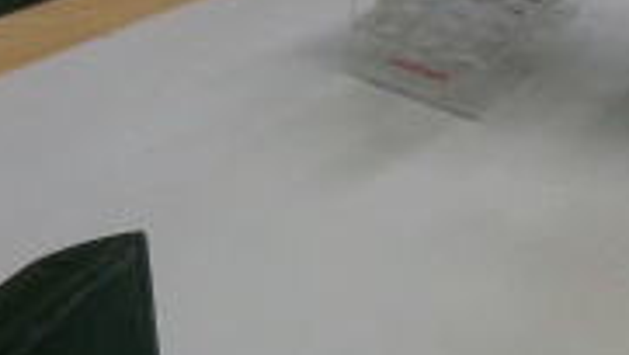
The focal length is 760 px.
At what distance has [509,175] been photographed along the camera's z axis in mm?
365

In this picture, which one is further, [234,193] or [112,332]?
[234,193]

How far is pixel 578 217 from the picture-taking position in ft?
1.113

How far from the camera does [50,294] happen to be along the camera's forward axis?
0.075m

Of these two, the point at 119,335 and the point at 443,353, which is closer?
the point at 119,335

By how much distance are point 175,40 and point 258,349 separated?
0.791 feet

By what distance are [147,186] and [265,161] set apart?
0.055 meters

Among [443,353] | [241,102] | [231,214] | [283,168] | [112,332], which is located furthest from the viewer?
[241,102]

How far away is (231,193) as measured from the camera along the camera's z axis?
0.361 m

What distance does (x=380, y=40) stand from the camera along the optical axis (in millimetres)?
416

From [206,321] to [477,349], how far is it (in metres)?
0.105

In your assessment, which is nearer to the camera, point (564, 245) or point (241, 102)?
point (564, 245)

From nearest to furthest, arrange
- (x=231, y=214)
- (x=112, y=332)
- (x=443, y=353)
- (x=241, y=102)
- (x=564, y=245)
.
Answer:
(x=112, y=332) → (x=443, y=353) → (x=564, y=245) → (x=231, y=214) → (x=241, y=102)

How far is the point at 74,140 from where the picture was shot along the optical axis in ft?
1.289

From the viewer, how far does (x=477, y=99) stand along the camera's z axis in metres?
0.398

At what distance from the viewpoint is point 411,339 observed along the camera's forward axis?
288 mm

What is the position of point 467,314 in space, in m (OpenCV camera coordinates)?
(0.061, 0.055, 0.297)

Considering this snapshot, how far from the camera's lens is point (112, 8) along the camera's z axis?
0.544 meters

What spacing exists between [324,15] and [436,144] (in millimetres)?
149

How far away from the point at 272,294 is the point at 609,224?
158 mm

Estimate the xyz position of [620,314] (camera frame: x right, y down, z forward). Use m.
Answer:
(0.125, 0.056, 0.292)

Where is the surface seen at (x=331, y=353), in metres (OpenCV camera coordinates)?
(0.007, 0.066, 0.285)

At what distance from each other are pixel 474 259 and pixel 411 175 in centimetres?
6.2
